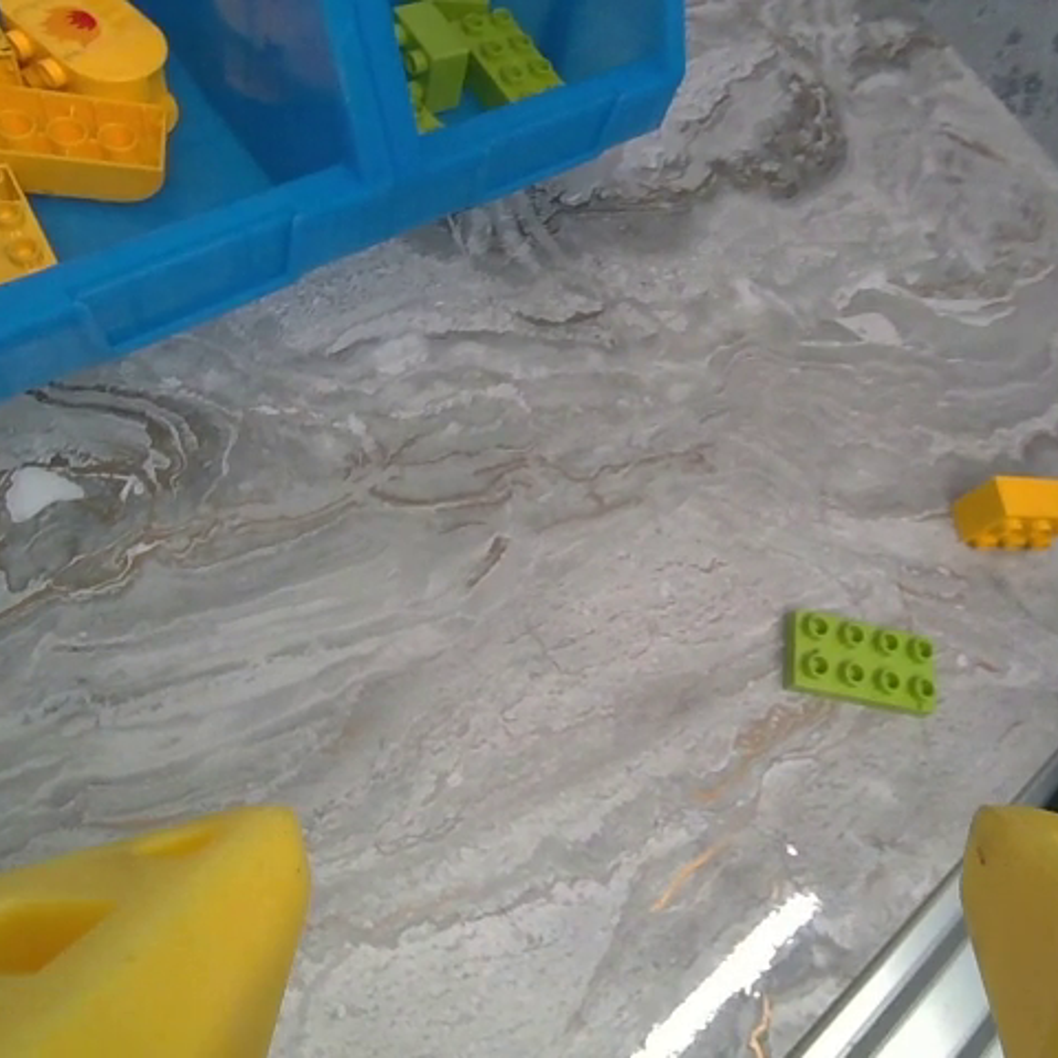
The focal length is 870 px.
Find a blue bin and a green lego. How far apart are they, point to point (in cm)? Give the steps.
Blue bin: at (298, 155), depth ~ 32.5 cm
Green lego: at (862, 662), depth ~ 34.2 cm
Difference in the image plane ~ 29.2 cm
Depth difference = 34.2 - 32.5 = 1.7 cm
Distance = sqrt(difference in the image plane**2 + depth difference**2) = sqrt(29.2**2 + 1.7**2) = 29.2 cm
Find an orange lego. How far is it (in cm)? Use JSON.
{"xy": [1010, 512], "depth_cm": 37.0}
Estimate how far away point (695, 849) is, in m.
0.302
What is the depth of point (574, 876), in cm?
28.5
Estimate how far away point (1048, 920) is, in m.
0.075
